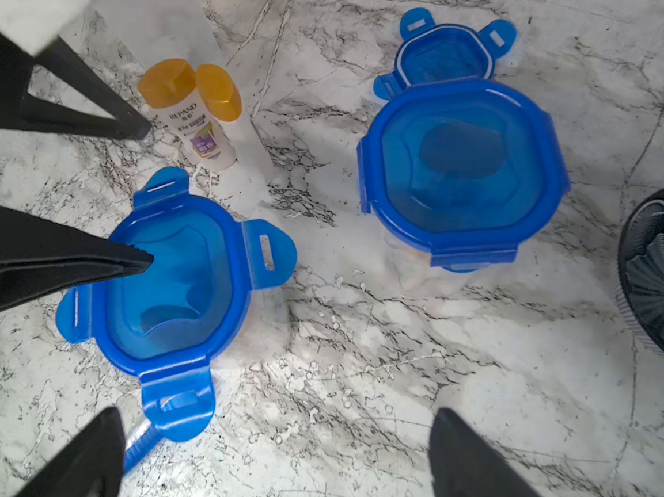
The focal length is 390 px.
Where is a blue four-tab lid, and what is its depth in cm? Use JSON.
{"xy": [462, 175], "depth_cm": 18.0}
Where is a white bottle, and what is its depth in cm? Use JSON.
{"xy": [167, 86], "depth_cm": 27.9}
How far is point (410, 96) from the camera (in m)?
0.195
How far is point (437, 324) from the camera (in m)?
0.289
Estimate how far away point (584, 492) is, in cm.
23.6
